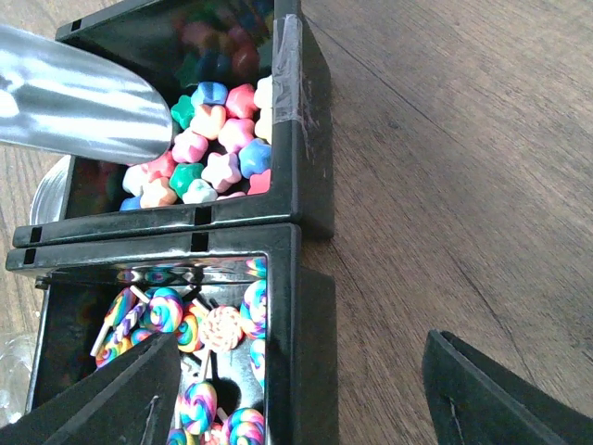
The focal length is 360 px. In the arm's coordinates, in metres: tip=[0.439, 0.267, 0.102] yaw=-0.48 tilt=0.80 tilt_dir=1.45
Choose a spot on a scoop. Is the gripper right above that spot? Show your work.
Scoop: at (69, 101)
Where the gripper would land: (310, 351)
Gap right in the picture ≈ -0.129 m
Gap up in the picture ≈ 0.116 m
Picture right, in the arm's axes = (cos(yaw), sin(yaw)) = (cos(-0.48), sin(-0.48)) = (0.887, -0.462)
Picture up, in the arm's axes = (-sin(yaw), cos(yaw)) = (0.462, 0.887)
Move = gap right × picture right + gap up × picture up = -0.129 × (0.887, -0.462) + 0.116 × (0.462, 0.887) = (-0.061, 0.162) m
New position = tip + move = (0.439, 0.267) + (-0.061, 0.162) = (0.378, 0.429) m
Distance to move = √((-0.061)² + 0.162²) = 0.173 m
Lined up (within 0.02 m)? 0.173 ≥ 0.02, so no
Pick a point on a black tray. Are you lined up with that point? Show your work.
Black tray: at (131, 32)
Where the gripper would land: (310, 351)
Gap right in the picture ≈ -0.098 m
Gap up in the picture ≈ 0.152 m
Picture right, in the arm's axes = (cos(yaw), sin(yaw)) = (cos(-0.48), sin(-0.48)) = (0.887, -0.462)
Picture up, in the arm's axes = (-sin(yaw), cos(yaw)) = (0.462, 0.887)
Move = gap right × picture right + gap up × picture up = -0.098 × (0.887, -0.462) + 0.152 × (0.462, 0.887) = (-0.017, 0.180) m
New position = tip + move = (0.439, 0.267) + (-0.017, 0.180) = (0.422, 0.447) m
Distance to move = √((-0.017)² + 0.180²) = 0.181 m
Lined up (within 0.02 m)? 0.181 ≥ 0.02, so no
